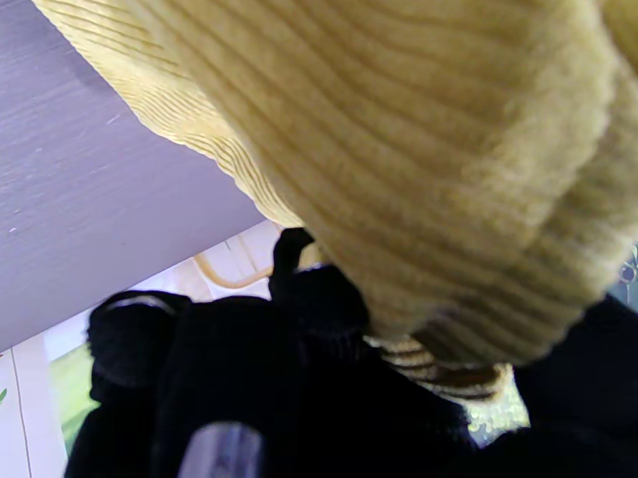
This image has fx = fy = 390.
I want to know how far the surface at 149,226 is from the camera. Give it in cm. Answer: 37.0
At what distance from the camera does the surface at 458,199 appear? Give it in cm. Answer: 6.3
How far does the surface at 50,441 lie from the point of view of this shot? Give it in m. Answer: 0.395
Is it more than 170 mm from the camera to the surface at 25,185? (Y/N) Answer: Y
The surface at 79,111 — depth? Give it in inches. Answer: 8.2
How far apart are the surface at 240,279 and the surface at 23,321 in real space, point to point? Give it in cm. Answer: 24.3
